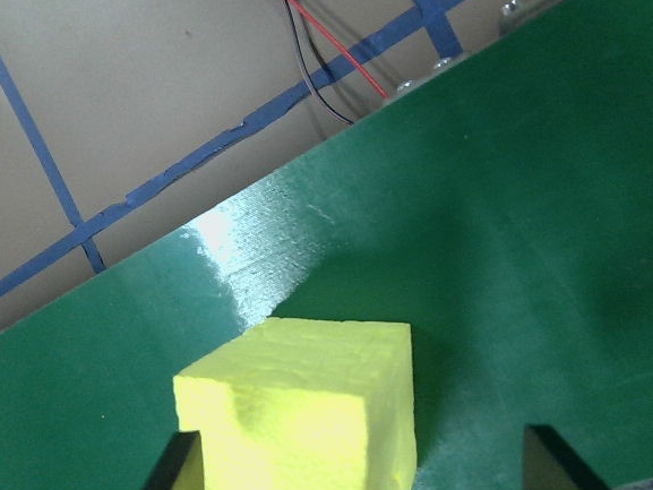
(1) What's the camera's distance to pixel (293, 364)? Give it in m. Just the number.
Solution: 0.160
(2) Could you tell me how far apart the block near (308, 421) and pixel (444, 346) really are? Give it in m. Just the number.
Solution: 0.064
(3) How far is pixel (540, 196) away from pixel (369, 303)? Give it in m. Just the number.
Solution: 0.069
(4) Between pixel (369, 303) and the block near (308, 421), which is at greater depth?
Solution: pixel (369, 303)
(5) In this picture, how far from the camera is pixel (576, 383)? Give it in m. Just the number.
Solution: 0.172
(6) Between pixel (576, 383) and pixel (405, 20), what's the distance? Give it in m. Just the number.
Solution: 0.169
